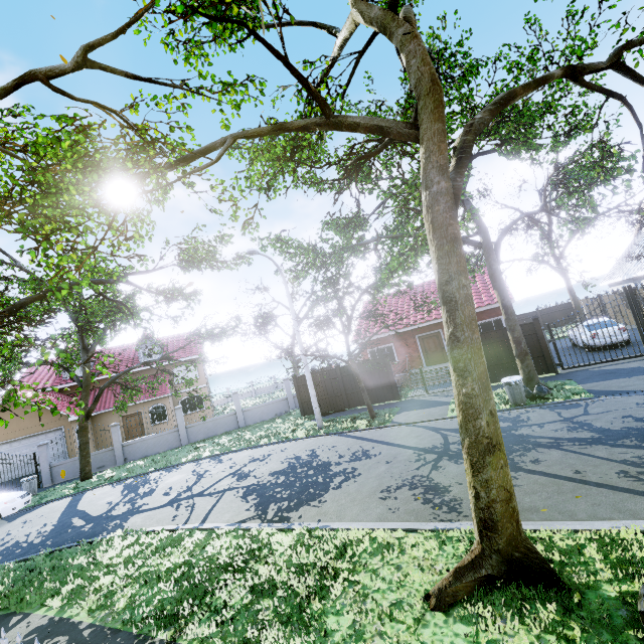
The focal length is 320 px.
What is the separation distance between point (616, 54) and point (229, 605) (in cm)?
1128

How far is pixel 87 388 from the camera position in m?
17.6

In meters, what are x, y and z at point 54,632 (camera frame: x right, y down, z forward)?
(-4.31, 5.01, 5.20)

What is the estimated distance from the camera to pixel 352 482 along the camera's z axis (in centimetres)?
841

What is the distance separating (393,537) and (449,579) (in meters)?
1.76

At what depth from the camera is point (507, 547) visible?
3959 mm

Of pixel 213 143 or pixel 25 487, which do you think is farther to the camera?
pixel 25 487

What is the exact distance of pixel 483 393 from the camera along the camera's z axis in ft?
13.7

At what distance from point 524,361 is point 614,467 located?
665 centimetres

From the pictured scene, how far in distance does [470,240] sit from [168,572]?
14.4m

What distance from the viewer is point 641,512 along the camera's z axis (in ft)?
15.5

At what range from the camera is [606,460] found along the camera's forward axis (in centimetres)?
636

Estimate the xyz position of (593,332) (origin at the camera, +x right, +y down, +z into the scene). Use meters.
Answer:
(13.45, 0.52, 15.97)

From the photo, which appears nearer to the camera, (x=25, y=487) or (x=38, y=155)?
(x=38, y=155)

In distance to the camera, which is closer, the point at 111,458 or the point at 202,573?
the point at 202,573

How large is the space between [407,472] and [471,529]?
3019 millimetres

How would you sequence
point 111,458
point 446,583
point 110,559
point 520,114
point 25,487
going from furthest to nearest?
point 111,458, point 25,487, point 520,114, point 110,559, point 446,583

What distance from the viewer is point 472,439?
4191mm

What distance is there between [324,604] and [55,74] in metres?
11.3

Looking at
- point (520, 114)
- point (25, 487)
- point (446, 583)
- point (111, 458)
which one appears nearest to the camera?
point (446, 583)

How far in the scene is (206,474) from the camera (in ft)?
41.9

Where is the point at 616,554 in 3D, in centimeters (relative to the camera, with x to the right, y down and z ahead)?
(367, 291, 402)

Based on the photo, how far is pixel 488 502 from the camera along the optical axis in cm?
407
